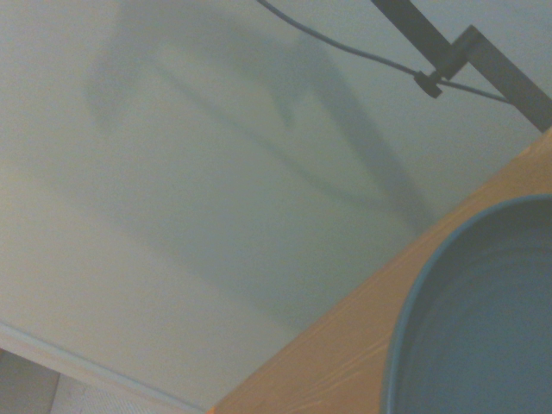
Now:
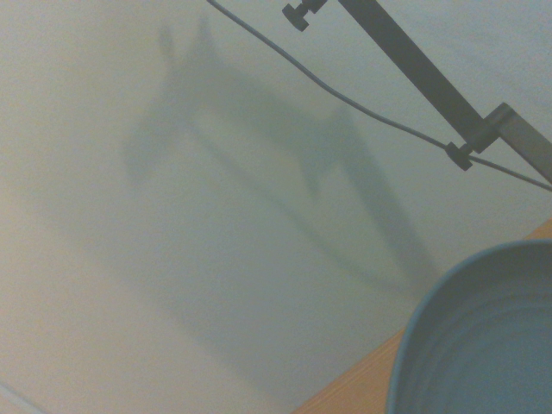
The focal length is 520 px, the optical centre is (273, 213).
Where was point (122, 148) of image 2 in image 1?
[85, 92]
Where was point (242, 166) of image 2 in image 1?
[211, 99]
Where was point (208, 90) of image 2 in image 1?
[166, 24]
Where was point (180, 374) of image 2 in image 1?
[176, 298]
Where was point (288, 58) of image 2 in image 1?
out of view
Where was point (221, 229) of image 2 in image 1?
[197, 164]
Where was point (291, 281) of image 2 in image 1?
[271, 206]
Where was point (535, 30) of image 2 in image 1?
out of view
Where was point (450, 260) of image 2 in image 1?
[424, 171]
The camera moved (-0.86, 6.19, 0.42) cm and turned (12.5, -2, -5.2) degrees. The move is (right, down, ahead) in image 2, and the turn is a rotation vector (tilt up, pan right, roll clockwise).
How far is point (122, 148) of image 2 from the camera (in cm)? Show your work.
Match in image 1: (85, 92)
Lens distortion: small
With the camera's turn undone = (85, 92) rotated by (-12.5, 2, 5.2) degrees = (117, 193)
Shift in y = 193 − 148 = 45 px
Pixels from centre = 193 − 213 = -20 px
Depth = (focal length × move down − pixels from centre × move ahead) / shift = (520 × 6.19 − (-20) × 0.42) / 45 = (3218.8 − (-8.4)) / 45 = 3227.2 / 45 = 71.7 cm
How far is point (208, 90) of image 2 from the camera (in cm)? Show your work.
Match in image 1: (166, 24)
Lens distortion: small
With the camera's turn undone = (166, 24) rotated by (-12.5, 2, 5.2) degrees = (202, 138)
Shift in y = 138 − 90 = 48 px
Pixels from centre = 138 − 213 = -75 px
Depth = (focal length × move down − pixels from centre × move ahead) / shift = (520 × 6.19 − (-75) × 0.42) / 48 = (3218.8 − (-31.5)) / 48 = 3250.3 / 48 = 67.7 cm
